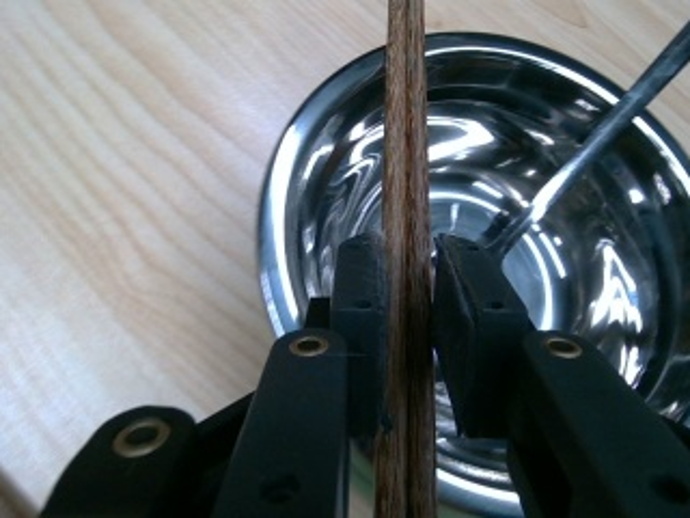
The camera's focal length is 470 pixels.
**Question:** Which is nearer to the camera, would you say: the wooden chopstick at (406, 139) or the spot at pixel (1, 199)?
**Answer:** the wooden chopstick at (406, 139)

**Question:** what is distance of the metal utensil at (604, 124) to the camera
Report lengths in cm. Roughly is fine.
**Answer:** 14 cm

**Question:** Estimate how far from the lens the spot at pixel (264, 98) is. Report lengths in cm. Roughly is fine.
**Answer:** 19 cm

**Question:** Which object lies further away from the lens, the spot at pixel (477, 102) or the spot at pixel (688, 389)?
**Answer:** the spot at pixel (477, 102)

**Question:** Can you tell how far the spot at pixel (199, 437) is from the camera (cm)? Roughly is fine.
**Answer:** 6 cm

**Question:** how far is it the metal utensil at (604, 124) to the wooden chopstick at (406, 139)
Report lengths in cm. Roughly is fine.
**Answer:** 7 cm

